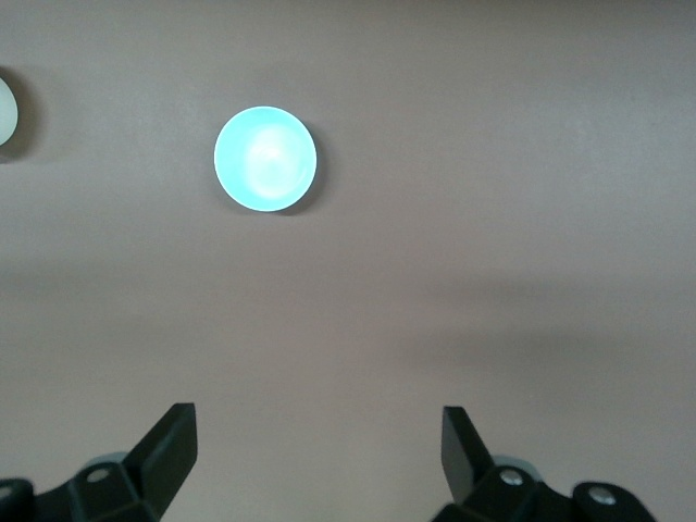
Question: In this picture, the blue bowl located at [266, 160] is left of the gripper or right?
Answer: That's left.

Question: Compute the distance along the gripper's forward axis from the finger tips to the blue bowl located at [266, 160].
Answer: The blue bowl located at [266, 160]: 15.1 in.

